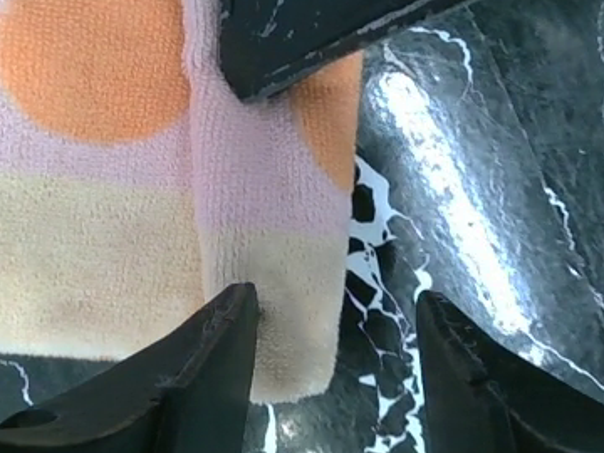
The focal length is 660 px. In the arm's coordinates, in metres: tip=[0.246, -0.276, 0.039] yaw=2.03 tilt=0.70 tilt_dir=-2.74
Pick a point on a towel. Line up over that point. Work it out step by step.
Towel: at (42, 173)
Spot straight below the gripper: (334, 294)
Gap right in the image ≈ -0.068 m
Gap up in the image ≈ 0.029 m
Image right, in the arm's axes = (cos(yaw), sin(yaw)) = (cos(2.03), sin(2.03)) = (-0.443, 0.896)
Image up, in the arm's axes = (-sin(yaw), cos(yaw)) = (-0.896, -0.443)
Move = gap right · image right + gap up · image up = -0.068 · (-0.443, 0.896) + 0.029 · (-0.896, -0.443) = (0.004, -0.074) m
New position = tip + move = (0.246, -0.276) + (0.004, -0.074) = (0.250, -0.350) m
Distance to move = √(0.004² + (-0.074)²) = 0.074 m
Lined up to begin with (within 0.02 m)? 0.074 ≥ 0.02, so no
